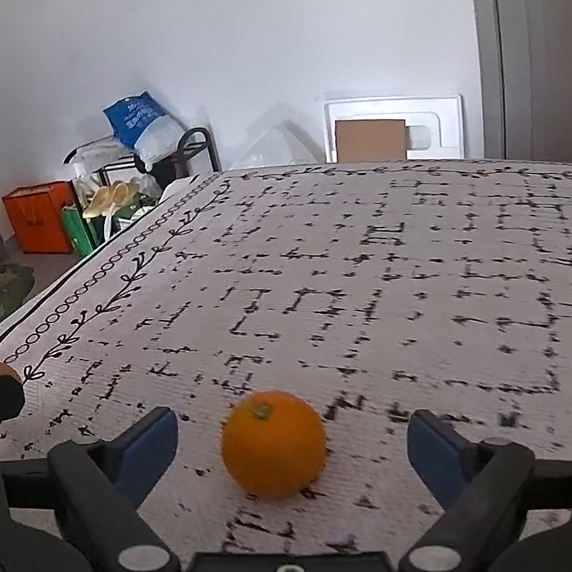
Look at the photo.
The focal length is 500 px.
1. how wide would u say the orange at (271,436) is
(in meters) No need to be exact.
The real-world width of the orange at (271,436) is close to 0.04 meters.
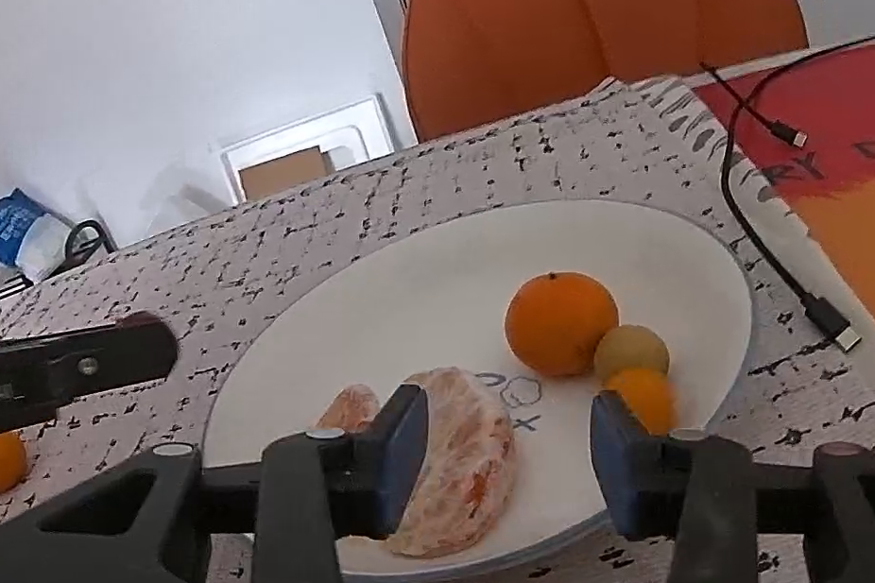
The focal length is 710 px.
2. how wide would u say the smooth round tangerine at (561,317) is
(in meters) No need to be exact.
The real-world width of the smooth round tangerine at (561,317) is close to 0.04 meters.
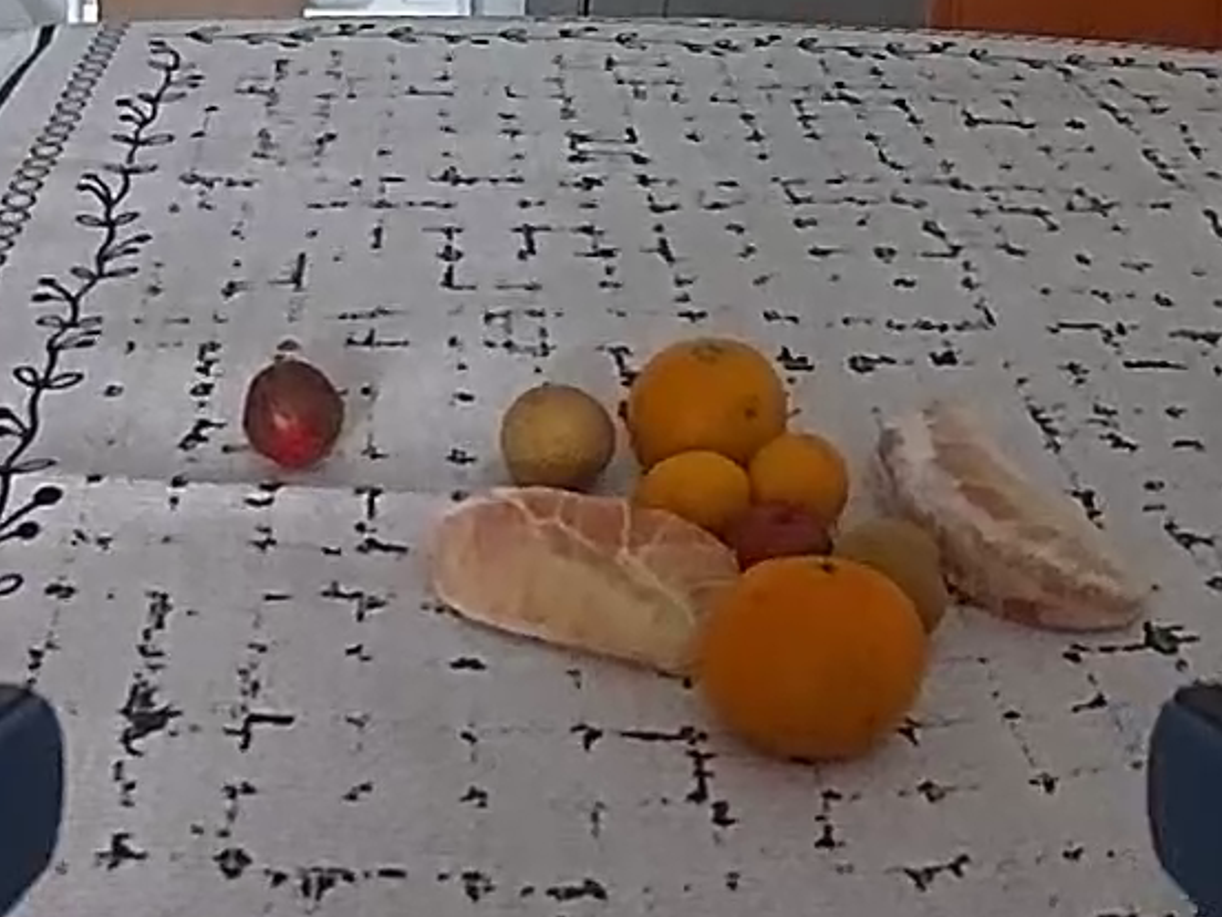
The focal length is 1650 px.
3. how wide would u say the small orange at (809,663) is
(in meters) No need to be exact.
The real-world width of the small orange at (809,663) is close to 0.04 meters.
